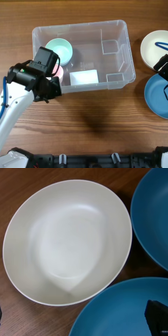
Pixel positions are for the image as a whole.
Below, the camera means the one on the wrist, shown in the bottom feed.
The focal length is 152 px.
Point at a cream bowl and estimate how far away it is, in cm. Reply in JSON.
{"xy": [68, 238], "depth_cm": 27.6}
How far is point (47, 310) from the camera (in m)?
0.244
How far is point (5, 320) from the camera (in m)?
0.257
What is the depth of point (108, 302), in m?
0.196
